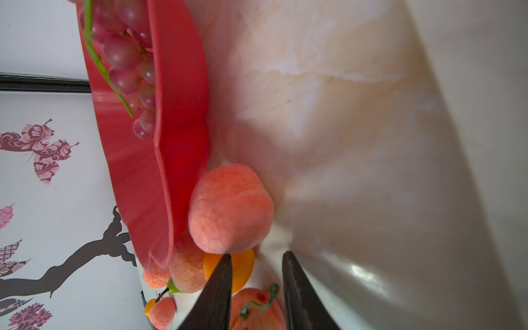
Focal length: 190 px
(1) Sliding the red fruit bowl at pixel (x=145, y=182) straight sideways out of the frame, which way is the shorter trip, left or right?
Solution: Left.
(2) Reading the picture as a north-up map, is the orange at pixel (x=242, y=260) further south than the peach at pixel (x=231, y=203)?
Solution: Yes.
(3) Suppose the image is rotated 180 degrees. Which of the orange at pixel (x=242, y=260) or the peach would end up nearer the top edge?
Solution: The orange.
